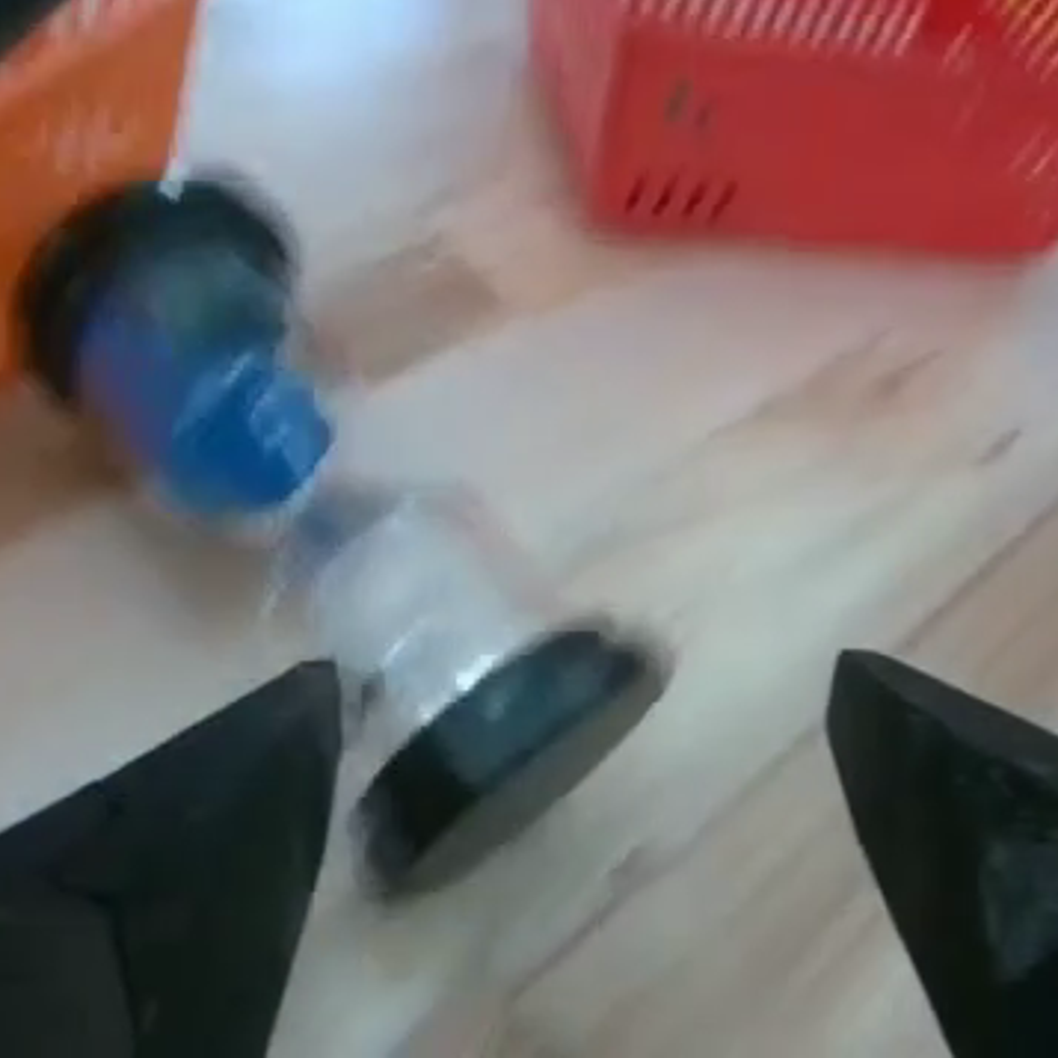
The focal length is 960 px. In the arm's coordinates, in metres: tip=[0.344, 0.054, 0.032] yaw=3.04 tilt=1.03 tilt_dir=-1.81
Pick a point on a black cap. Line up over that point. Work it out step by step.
Black cap: at (487, 766)
Spot straight below the gripper: (594, 707)
Gap right in the picture: about -0.012 m
Gap up in the picture: about -0.007 m
Picture right, in the arm's axes = (cos(yaw), sin(yaw)) = (cos(3.04), sin(3.04)) = (-0.995, 0.101)
Picture up, in the arm's axes = (-sin(yaw), cos(yaw)) = (-0.101, -0.995)
Move = gap right * picture right + gap up * picture up = -0.012 * (-0.995, 0.101) + (-0.007) * (-0.101, -0.995) = (0.013, 0.006) m
New position = tip + move = (0.344, 0.054) + (0.013, 0.006) = (0.357, 0.060) m
Distance to move = sqrt(0.013^2 + 0.006^2) = 0.014 m
Lined up to begin with (within 0.02 m)? 0.014 < 0.02, so yes
